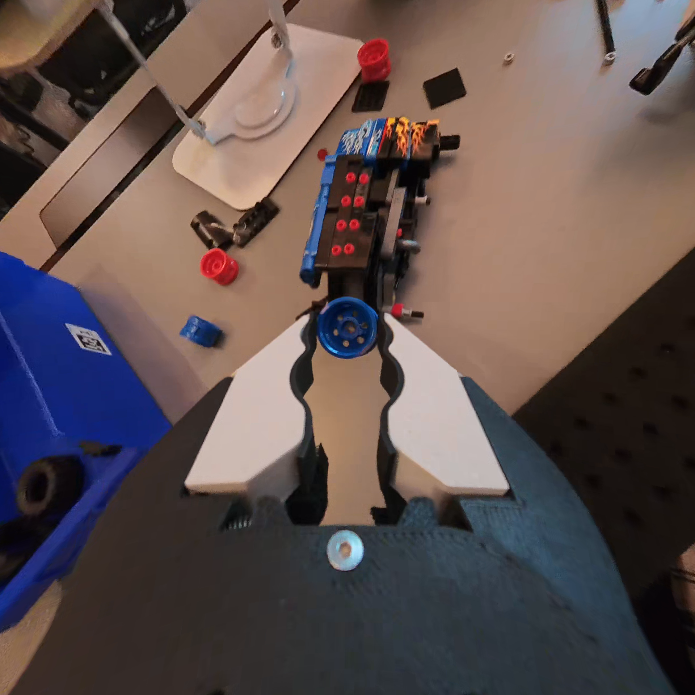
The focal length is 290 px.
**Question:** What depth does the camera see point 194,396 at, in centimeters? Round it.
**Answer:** 28 cm

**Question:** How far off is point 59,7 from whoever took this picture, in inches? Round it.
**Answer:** 7 in

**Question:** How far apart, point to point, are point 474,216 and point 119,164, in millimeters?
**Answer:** 468 mm

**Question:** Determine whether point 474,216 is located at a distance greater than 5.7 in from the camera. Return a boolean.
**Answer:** true

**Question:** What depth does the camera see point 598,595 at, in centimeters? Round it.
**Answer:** 5 cm

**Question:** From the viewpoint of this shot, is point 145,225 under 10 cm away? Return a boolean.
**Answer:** false

